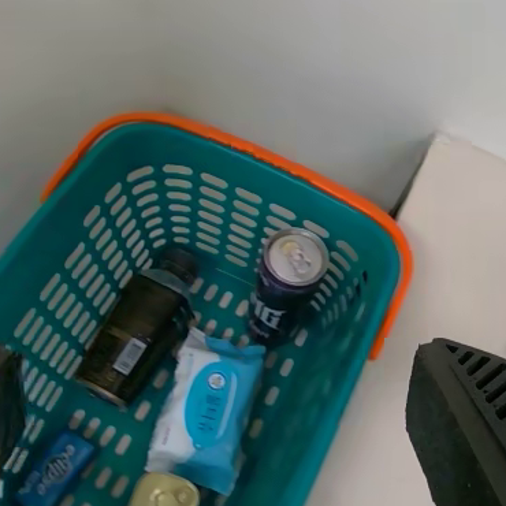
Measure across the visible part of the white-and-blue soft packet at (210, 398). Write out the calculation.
Actual size ≈ 13.7 cm
Endpoints: (187, 478), (227, 342)
Apparent size = √((227 − 187)² + (478 − 342)²) = 142 px
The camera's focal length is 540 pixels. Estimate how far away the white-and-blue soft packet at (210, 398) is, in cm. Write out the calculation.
Distance = focal length × actual size ÷ apparent size = 540 × 13.7 ÷ 142 = 52.1 cm
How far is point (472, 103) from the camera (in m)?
0.478
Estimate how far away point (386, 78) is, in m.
0.497
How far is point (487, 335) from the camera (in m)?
0.449
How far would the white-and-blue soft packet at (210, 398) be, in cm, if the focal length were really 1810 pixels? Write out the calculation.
Distance = focal length × actual size ÷ apparent size = 1810 × 13.7 ÷ 142 = 174.6 cm
